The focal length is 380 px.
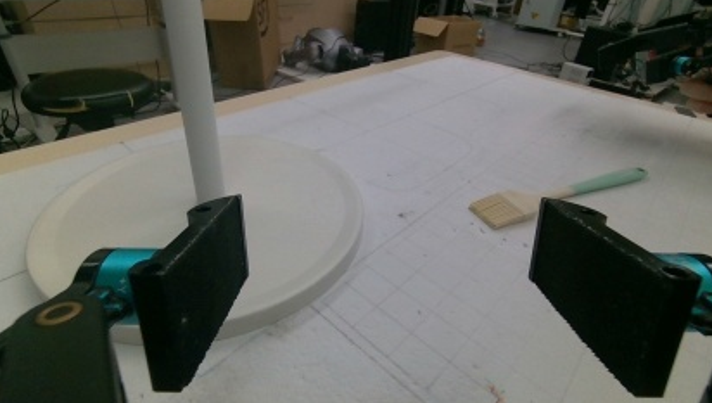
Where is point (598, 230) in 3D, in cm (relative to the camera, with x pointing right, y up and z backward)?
(5.0, -0.6, -7.8)

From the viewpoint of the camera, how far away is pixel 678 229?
29.2 cm

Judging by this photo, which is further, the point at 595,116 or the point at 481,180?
the point at 595,116

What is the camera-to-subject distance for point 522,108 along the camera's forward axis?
500 mm

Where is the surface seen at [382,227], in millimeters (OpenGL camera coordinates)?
(19, -18, -268)

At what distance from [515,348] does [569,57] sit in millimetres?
4454

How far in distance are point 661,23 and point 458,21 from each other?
8.974 feet

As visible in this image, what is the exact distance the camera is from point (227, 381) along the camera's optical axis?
0.551 ft

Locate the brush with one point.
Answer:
(546, 194)

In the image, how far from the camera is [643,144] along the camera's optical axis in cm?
42.6

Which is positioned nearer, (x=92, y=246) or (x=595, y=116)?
(x=92, y=246)

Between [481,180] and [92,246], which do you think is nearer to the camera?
[92,246]

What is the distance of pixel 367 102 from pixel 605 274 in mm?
426

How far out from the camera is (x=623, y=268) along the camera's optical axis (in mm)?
69

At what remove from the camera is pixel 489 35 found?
454.7 cm

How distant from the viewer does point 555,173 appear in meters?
0.35

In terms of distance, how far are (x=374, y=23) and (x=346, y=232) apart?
325.9 centimetres

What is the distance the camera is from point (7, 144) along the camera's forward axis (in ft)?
5.09
